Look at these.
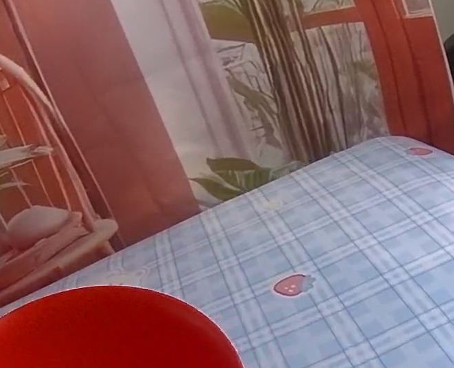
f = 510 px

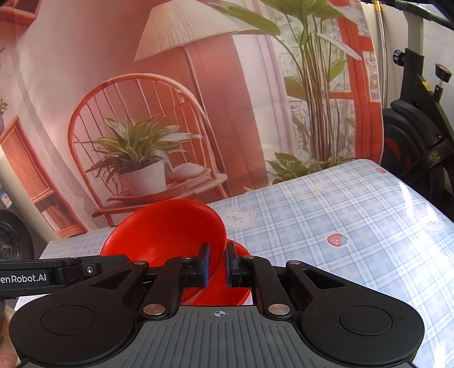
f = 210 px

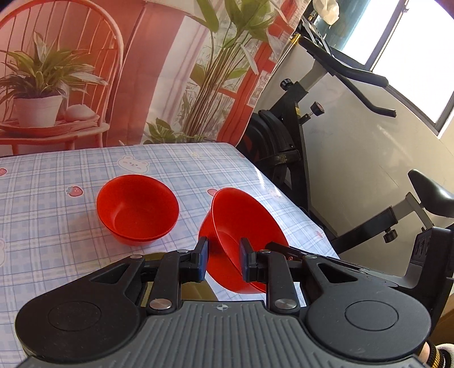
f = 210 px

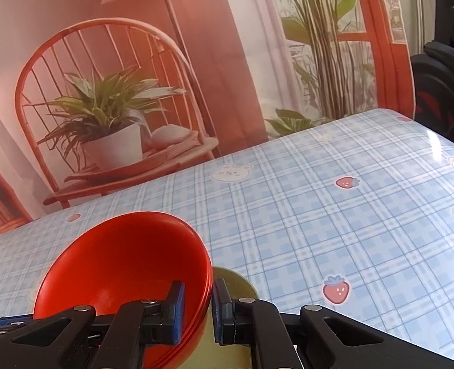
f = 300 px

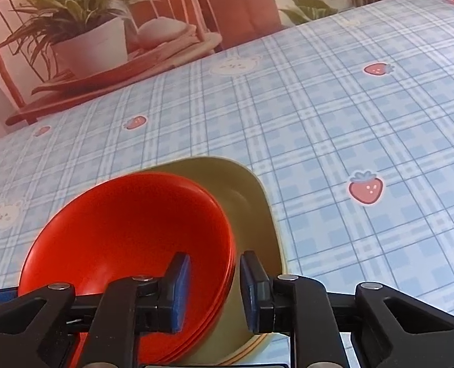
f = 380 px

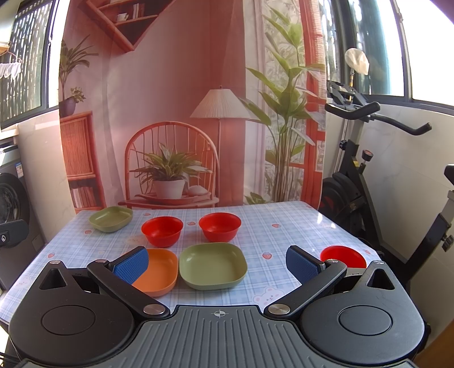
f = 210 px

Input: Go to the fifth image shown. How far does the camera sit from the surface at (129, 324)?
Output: Around 72 millimetres.
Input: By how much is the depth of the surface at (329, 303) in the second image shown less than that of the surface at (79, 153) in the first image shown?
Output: 605 millimetres.
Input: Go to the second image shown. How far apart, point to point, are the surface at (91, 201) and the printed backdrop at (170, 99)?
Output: Around 432 millimetres.
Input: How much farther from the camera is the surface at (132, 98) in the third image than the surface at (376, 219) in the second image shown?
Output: 250 millimetres.
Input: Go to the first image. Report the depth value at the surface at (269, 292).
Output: Around 387 millimetres.
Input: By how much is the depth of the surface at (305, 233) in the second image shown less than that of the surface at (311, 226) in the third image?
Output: 208 millimetres.
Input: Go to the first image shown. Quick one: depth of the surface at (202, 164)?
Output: Around 707 millimetres.
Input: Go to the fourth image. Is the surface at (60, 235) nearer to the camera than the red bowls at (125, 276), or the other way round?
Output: The red bowls at (125, 276).
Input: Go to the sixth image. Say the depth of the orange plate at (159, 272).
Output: Around 467 millimetres.
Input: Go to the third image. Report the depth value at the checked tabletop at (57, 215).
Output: Around 253 millimetres.
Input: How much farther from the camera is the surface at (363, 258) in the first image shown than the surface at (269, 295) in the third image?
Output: 320 millimetres.
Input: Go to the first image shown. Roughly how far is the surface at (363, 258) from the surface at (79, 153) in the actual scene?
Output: Around 414 millimetres.
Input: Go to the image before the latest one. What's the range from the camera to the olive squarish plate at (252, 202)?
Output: Around 235 millimetres.
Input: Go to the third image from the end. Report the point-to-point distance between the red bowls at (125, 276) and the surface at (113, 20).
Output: Around 534 millimetres.
